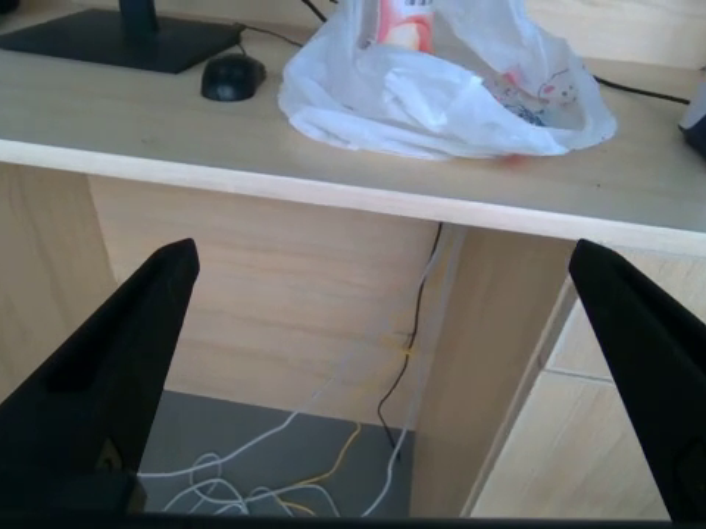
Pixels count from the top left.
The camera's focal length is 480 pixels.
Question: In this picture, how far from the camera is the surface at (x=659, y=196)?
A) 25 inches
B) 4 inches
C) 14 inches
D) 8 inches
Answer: C

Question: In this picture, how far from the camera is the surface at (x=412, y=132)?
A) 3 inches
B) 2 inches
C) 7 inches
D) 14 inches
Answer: D

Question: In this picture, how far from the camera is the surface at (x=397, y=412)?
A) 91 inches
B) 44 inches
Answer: B

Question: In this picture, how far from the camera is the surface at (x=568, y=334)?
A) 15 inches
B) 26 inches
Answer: A

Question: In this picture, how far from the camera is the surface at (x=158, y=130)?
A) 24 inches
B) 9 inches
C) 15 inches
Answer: C

